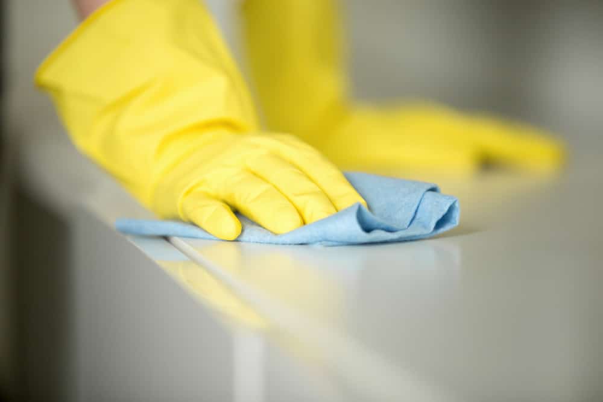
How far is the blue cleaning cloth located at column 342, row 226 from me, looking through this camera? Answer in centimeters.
Maybe 66.8 centimeters.
